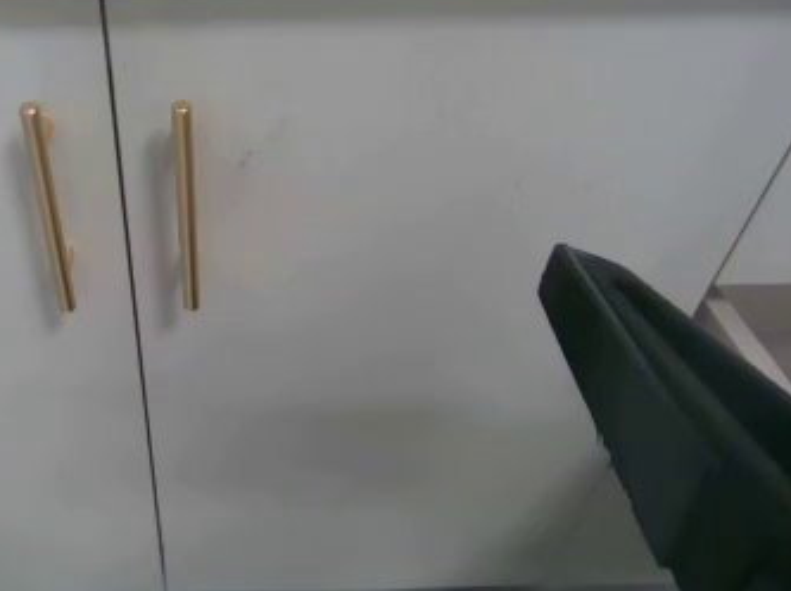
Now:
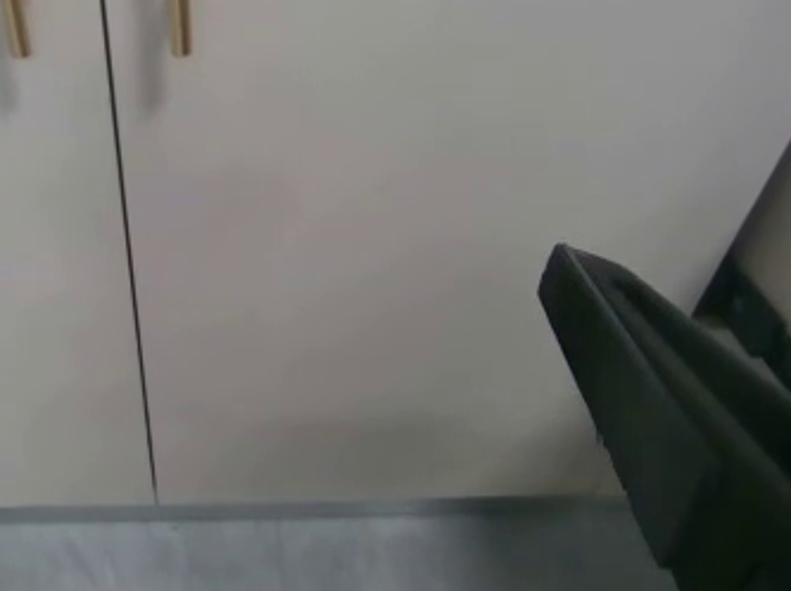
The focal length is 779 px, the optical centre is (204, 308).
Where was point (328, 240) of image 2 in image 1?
[310, 413]
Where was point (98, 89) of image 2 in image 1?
[125, 318]
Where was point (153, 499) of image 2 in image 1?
[161, 588]
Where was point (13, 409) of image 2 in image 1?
[47, 527]
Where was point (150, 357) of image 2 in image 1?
[163, 491]
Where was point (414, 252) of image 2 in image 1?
[380, 421]
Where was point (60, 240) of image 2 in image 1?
[91, 414]
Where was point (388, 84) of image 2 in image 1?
[355, 313]
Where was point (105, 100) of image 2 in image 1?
[131, 325]
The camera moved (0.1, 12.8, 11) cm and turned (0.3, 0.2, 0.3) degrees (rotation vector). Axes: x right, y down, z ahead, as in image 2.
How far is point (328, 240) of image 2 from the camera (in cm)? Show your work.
Match in image 1: (310, 413)
Lens distortion: small
With the camera's turn undone = (310, 413) rotated by (-0.3, -0.2, -0.3) degrees = (308, 417)
Shift in y = 417 - 240 = 177 px
Pixels from centre = 417 - 308 = 109 px
Depth = (focal length * move down - pixels from centre * move ahead) / shift = (779 * 12.8 - 109 * 11) / 177 = (9971.2 - 1199) / 177 = 8772.2 / 177 = 49.6 cm
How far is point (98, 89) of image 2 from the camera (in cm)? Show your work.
Match in image 1: (125, 318)
Lens distortion: small
With the camera's turn undone = (125, 318) rotated by (-0.3, -0.2, -0.3) degrees = (122, 323)
Shift in y = 323 - 89 = 234 px
Pixels from centre = 323 - 308 = 15 px
Depth = (focal length * move down - pixels from centre * move ahead) / shift = (779 * 12.8 - 15 * 11) / 234 = (9971.2 - 165) / 234 = 9806.2 / 234 = 41.9 cm
